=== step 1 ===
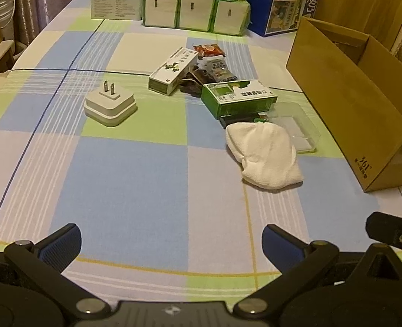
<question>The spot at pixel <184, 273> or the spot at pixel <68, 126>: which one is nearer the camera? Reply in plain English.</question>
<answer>Going with the spot at pixel <184, 273>.</answer>
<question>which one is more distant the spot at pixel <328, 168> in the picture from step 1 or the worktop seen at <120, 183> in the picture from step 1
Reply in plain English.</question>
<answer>The spot at pixel <328, 168> in the picture from step 1 is farther.</answer>
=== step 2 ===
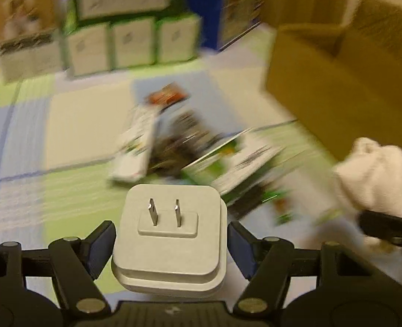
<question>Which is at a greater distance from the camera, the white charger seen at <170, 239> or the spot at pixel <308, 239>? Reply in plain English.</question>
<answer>The spot at pixel <308, 239> is further.</answer>
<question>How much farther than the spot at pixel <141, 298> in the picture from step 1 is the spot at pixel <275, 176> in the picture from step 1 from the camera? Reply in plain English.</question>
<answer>By about 10.0 cm.</answer>
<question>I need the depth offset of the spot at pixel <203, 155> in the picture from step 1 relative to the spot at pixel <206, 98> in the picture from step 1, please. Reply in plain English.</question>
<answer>Approximately -6.4 cm.</answer>
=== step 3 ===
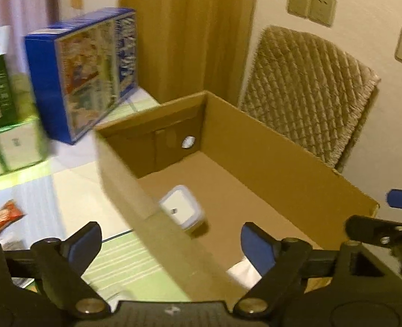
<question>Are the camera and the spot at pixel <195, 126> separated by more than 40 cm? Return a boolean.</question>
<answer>true</answer>
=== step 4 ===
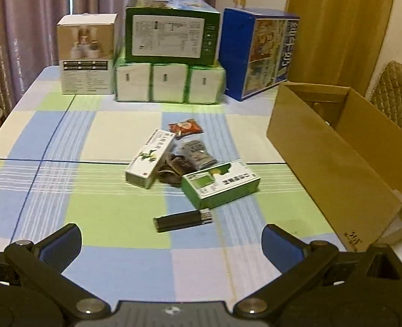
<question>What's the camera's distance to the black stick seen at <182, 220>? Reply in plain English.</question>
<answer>37.6 cm.</answer>
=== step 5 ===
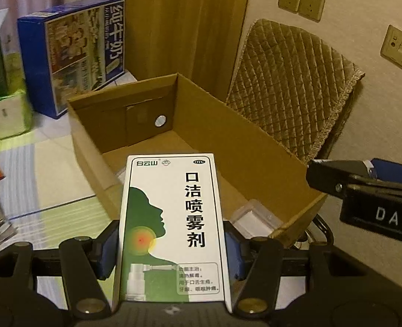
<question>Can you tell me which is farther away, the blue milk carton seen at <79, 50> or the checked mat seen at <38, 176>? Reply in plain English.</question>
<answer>the blue milk carton</answer>
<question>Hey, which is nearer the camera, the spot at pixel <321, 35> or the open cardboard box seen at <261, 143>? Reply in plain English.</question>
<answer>The open cardboard box seen at <261, 143>.</answer>
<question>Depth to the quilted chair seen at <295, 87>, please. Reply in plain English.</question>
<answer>It's roughly 77.0 cm from the lens.</answer>
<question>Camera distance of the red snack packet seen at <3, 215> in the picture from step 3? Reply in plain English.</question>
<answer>Its depth is about 34.5 cm.</answer>
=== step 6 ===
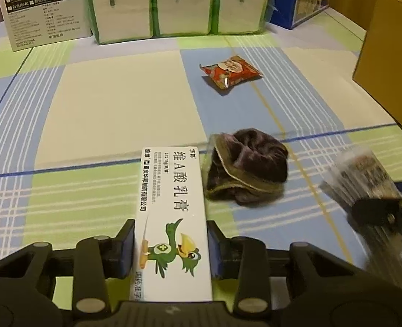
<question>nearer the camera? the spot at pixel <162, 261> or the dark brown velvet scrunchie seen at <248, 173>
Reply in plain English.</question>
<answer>The spot at pixel <162, 261>, I think.</answer>
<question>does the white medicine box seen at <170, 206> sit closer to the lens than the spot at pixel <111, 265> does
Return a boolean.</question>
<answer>false</answer>
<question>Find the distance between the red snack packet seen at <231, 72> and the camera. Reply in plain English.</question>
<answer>About 27.4 cm.</answer>
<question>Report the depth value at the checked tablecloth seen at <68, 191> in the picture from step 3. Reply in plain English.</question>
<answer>Roughly 42.7 cm.</answer>
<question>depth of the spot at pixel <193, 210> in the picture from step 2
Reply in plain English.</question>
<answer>14.4 cm from the camera.</answer>
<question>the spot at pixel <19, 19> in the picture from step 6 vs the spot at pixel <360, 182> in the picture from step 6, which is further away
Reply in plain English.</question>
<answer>My answer is the spot at pixel <19, 19> in the picture from step 6.</answer>
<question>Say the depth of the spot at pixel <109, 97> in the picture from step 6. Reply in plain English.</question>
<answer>25.9 cm.</answer>
